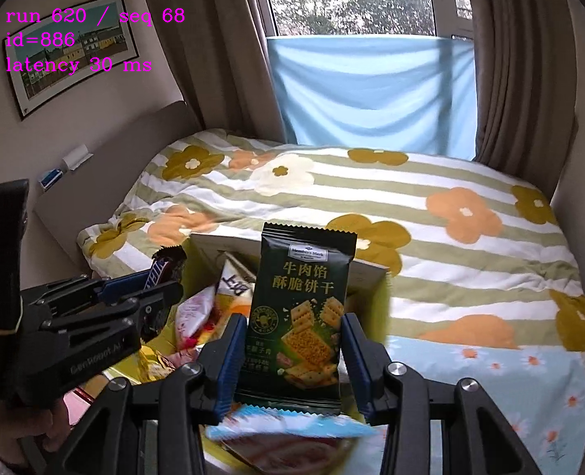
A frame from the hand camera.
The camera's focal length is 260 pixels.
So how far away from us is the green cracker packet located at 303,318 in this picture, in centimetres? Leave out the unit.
11.4

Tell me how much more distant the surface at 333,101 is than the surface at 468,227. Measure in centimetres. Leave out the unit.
56.5

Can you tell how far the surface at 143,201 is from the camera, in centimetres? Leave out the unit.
97.9

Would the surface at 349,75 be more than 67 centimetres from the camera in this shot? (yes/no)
Yes

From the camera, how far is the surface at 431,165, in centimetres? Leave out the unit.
88.2

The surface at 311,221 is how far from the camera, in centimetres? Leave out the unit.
80.4

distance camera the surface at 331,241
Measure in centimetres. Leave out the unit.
13.2

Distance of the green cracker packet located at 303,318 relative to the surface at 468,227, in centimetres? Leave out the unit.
76.9

